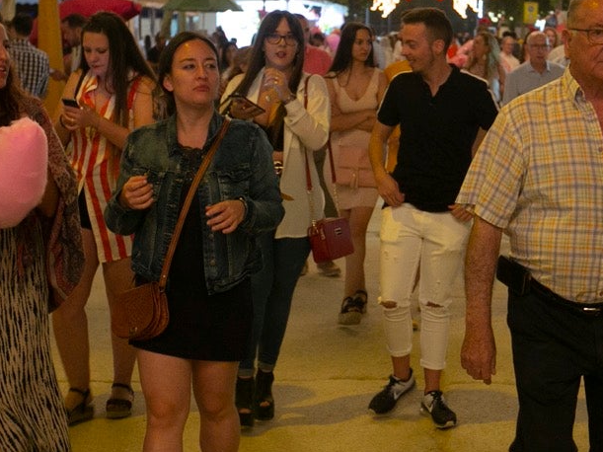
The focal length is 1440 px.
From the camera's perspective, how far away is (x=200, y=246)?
5.02 meters

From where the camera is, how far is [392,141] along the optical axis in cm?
723

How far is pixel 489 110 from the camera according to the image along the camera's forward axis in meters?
6.81

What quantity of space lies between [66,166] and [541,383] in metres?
1.99

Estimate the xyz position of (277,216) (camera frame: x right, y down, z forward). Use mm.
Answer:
(-82, -34, 5133)

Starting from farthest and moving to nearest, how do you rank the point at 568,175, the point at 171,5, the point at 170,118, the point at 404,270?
the point at 171,5 → the point at 404,270 → the point at 170,118 → the point at 568,175

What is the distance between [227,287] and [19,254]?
77cm

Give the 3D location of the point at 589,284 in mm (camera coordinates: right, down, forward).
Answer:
(832, 170, 4117)

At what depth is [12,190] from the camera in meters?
4.84

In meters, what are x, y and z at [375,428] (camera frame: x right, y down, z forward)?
(0.35, 0.96, 6.81)

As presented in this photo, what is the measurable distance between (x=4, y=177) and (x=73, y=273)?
0.62 meters

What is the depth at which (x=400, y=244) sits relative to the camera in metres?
6.98

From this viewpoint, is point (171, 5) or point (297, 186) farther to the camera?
point (171, 5)

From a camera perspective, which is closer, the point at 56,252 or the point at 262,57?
the point at 56,252

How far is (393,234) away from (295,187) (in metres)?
0.58

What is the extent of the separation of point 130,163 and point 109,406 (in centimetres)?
224

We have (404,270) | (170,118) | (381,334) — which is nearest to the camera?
(170,118)

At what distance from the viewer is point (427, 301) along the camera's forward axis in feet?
22.6

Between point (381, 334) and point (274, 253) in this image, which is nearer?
point (274, 253)

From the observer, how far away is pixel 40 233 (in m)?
5.28

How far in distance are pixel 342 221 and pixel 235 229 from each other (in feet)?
6.17

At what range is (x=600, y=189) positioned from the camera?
162 inches

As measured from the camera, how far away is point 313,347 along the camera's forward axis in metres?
8.64
